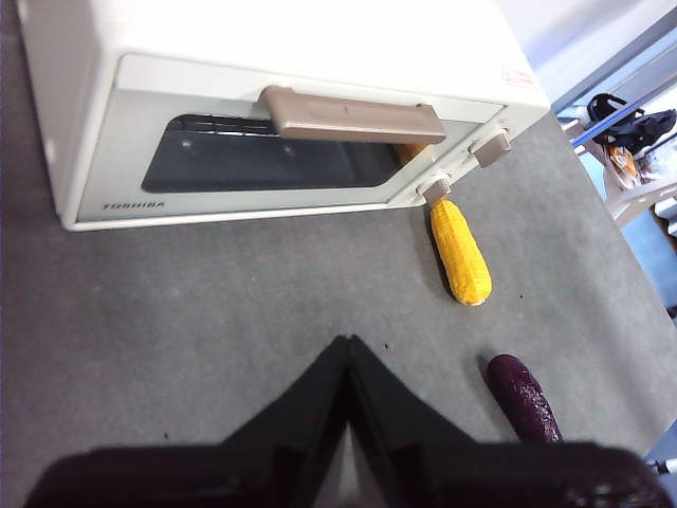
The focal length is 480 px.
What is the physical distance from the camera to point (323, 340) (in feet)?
1.425

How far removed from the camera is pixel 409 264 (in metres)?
0.536

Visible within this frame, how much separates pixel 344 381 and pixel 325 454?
0.069 ft

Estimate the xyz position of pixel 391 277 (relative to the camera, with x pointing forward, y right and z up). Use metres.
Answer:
(0.512, 0.049, -0.025)

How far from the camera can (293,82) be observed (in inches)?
10.33

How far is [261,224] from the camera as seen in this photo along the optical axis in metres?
0.454

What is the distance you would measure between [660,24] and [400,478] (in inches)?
65.66

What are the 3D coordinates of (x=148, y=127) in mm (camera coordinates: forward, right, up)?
(259, -106, 68)

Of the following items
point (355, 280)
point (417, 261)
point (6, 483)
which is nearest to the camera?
point (6, 483)

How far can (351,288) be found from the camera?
477 millimetres

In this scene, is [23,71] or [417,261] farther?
[417,261]

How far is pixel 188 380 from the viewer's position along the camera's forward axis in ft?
1.177

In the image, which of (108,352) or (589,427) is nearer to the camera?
(108,352)

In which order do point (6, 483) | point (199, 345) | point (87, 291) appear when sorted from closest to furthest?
point (6, 483) → point (87, 291) → point (199, 345)

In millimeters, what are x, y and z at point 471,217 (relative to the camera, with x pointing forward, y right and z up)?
(638, 166, 49)

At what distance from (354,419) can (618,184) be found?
1.909 m

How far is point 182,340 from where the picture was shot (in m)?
0.369

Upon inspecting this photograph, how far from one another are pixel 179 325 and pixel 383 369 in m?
0.301

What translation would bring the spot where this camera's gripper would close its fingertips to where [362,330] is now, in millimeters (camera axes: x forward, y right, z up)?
(338, 14, -44)

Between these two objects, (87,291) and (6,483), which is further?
(87,291)

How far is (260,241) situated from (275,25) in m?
0.217

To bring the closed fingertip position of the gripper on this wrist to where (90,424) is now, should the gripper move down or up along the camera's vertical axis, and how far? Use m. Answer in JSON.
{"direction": "down", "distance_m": 0.081}

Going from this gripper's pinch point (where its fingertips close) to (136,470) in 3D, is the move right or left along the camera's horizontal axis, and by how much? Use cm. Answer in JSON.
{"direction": "left", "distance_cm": 2.4}

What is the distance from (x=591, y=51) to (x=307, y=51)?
52.41 inches

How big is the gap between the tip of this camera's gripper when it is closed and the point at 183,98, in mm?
184

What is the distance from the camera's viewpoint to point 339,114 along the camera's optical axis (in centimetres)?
27.9

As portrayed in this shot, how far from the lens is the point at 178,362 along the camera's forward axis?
0.360 m
